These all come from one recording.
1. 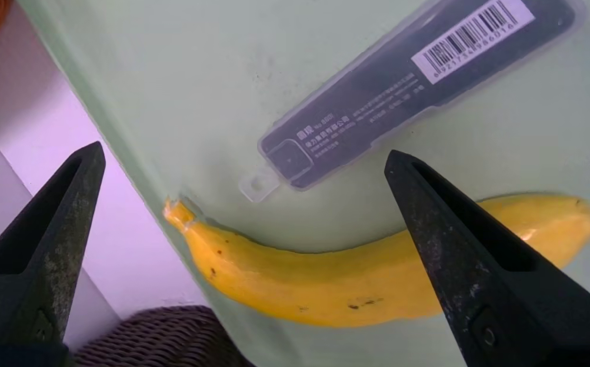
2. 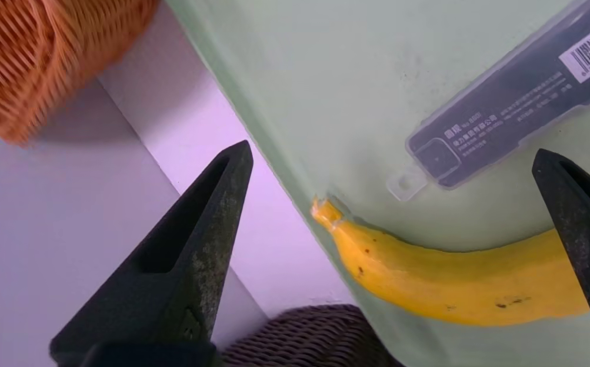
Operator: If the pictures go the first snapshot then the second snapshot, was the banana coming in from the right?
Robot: No
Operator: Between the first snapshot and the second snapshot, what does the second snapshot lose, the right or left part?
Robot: Right
